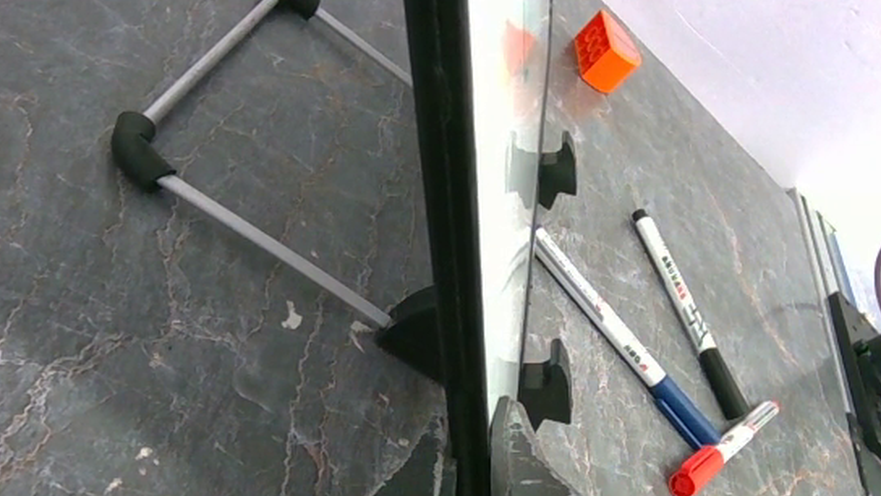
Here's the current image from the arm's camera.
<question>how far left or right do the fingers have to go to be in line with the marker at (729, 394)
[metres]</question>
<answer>0.135 m to the right</answer>
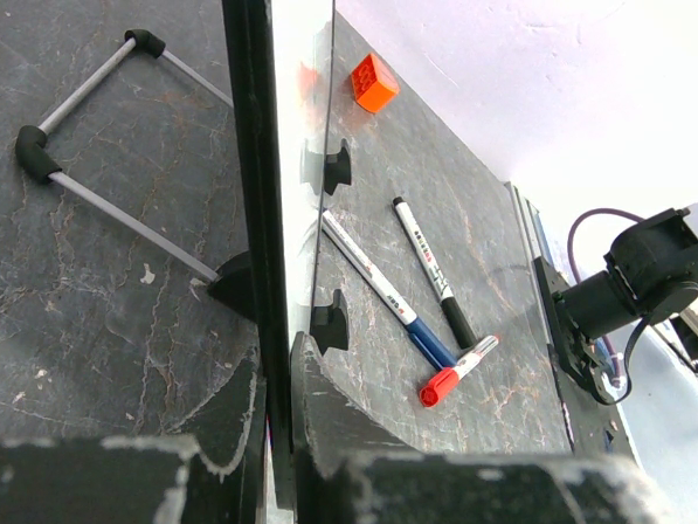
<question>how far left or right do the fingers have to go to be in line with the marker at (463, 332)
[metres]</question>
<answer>0.135 m to the right</answer>
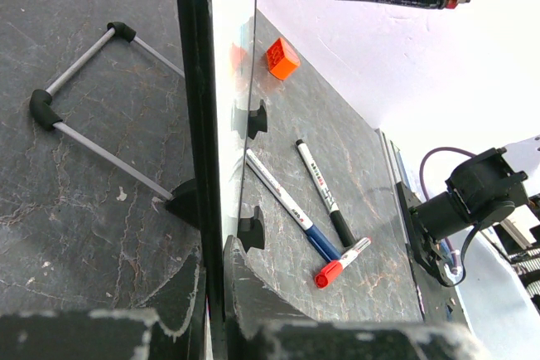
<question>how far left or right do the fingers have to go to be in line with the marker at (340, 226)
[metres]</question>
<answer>0.130 m to the right</answer>
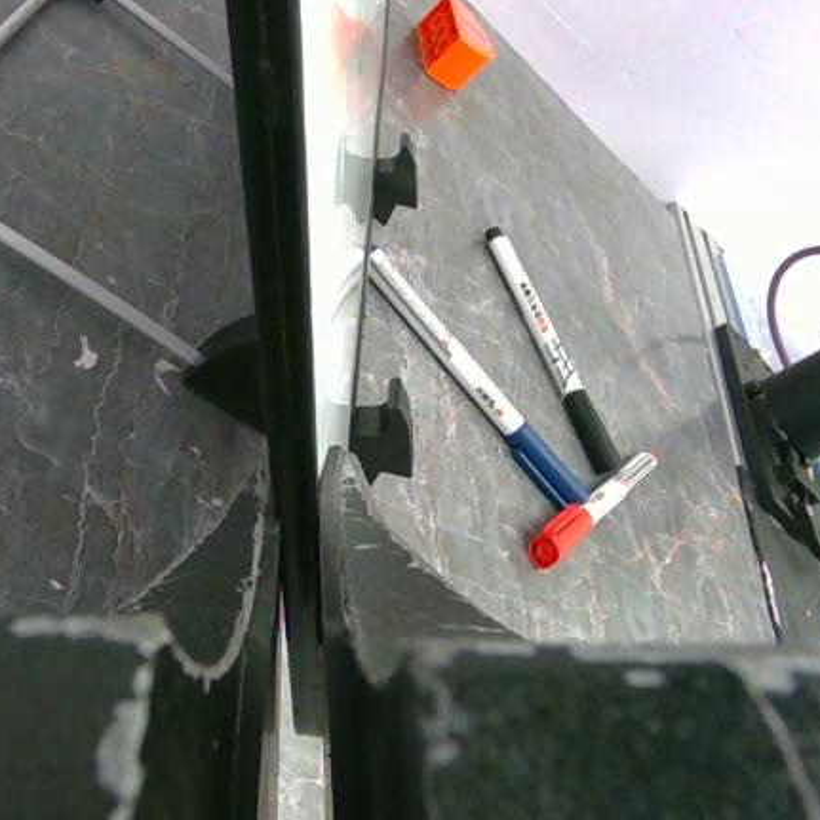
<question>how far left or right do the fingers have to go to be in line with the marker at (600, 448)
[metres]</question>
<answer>0.135 m to the right</answer>
